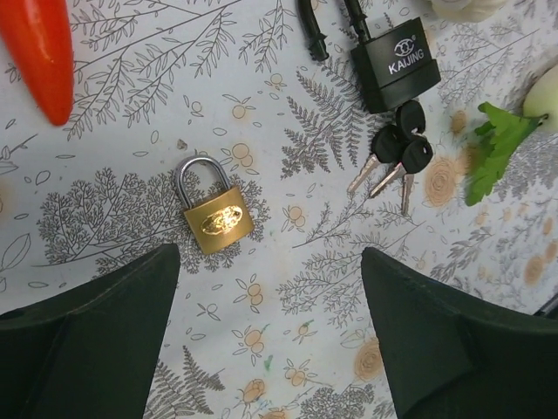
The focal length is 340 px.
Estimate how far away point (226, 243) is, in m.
0.210
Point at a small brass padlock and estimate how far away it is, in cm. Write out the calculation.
Position in the image: (219, 219)
Opposite edges: (189, 157), (232, 243)
Span in the image = √((232 - 189)² + (243 - 157)²) = 96 px
Actual span ≈ 5.8 cm
Depth = focal length × actual span / span in the image = 340 × 5.8 / 96 = 20.5 cm
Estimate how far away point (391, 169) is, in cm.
27.3
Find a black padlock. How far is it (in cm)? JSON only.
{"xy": [397, 65], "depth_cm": 23.0}
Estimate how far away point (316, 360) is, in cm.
27.8
